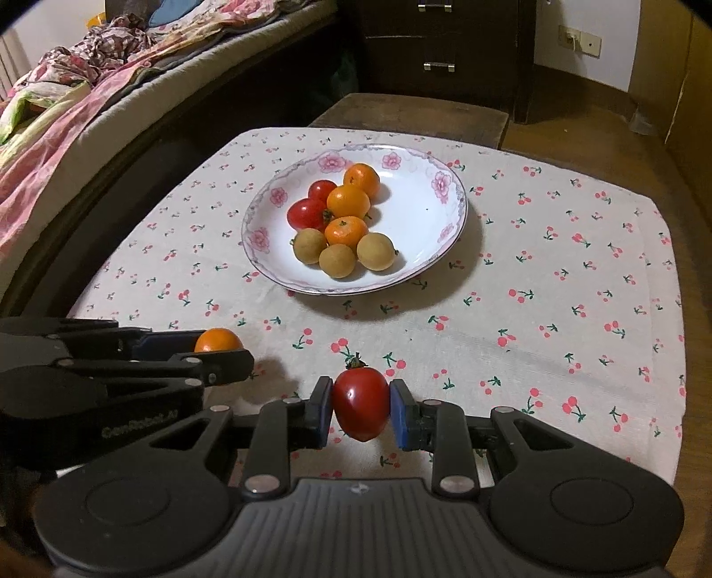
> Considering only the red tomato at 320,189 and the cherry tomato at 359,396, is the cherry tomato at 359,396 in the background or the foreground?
the foreground
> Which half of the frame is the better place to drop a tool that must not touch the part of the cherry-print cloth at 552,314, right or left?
left
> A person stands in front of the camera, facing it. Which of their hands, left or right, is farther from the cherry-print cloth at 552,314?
right
